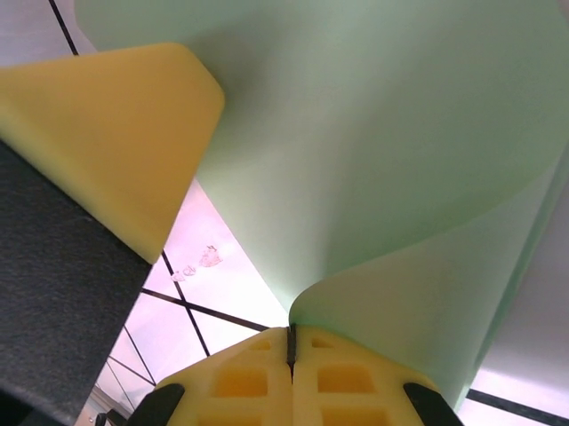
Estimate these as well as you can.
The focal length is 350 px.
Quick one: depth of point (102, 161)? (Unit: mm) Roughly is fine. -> Point (102, 161) sits about 52 mm away.
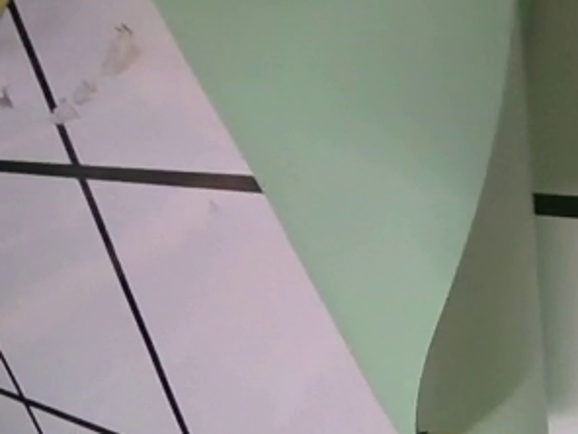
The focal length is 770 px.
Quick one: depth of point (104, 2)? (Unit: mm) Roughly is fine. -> Point (104, 2) sits about 167 mm away.
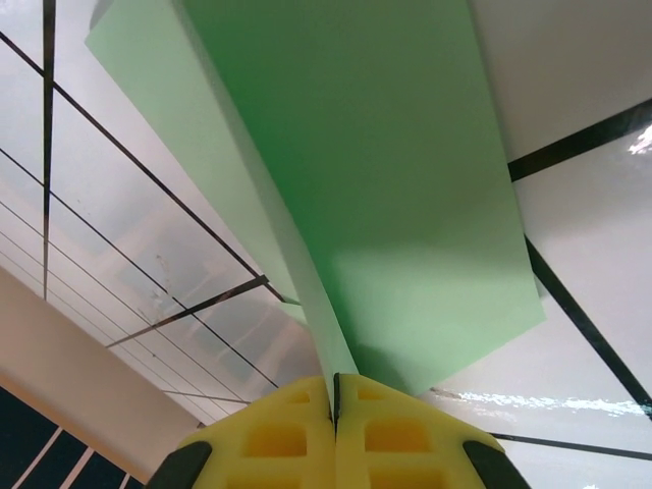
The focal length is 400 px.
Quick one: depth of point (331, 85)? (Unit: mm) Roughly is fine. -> Point (331, 85) sits about 78 mm away.
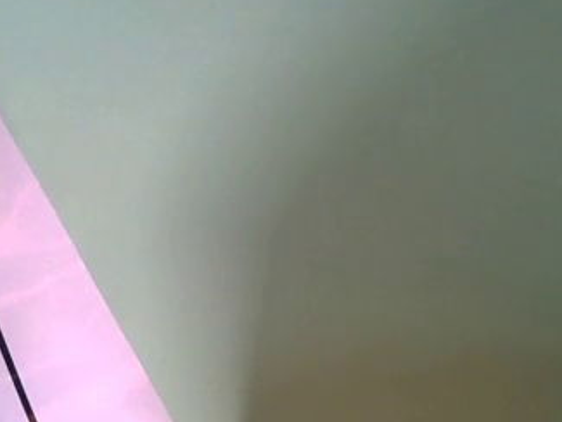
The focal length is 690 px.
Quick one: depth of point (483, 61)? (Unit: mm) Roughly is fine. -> Point (483, 61) sits about 52 mm away.
